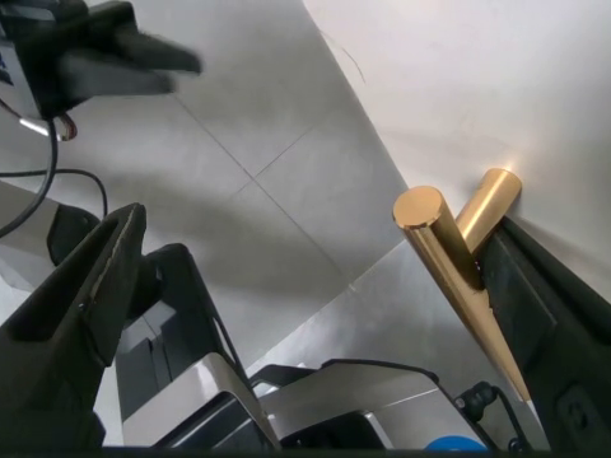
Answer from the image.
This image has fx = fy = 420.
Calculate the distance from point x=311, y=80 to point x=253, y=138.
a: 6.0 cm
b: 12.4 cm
b

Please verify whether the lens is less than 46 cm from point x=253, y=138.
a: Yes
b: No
b

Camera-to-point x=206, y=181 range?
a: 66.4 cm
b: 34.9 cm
a

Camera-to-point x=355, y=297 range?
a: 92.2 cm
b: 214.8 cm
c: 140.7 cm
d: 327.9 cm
a

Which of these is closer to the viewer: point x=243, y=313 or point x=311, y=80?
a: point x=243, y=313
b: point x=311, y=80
b

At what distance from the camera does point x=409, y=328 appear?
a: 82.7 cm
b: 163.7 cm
a

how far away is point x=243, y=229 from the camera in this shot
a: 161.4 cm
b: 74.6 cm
b

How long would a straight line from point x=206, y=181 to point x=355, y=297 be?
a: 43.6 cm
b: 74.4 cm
a

